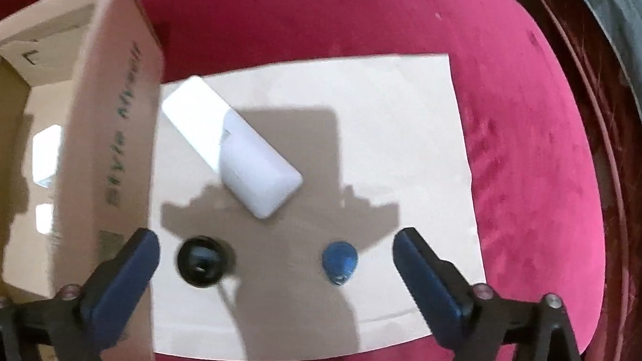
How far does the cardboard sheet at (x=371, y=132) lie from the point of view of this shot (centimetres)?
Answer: 23.7 centimetres
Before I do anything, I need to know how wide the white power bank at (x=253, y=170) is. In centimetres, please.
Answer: 4.4 centimetres
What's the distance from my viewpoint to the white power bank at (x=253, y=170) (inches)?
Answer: 8.5 inches
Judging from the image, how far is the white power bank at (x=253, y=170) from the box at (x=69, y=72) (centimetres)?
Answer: 25.0 centimetres
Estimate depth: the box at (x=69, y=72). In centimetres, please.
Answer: 26.3 centimetres
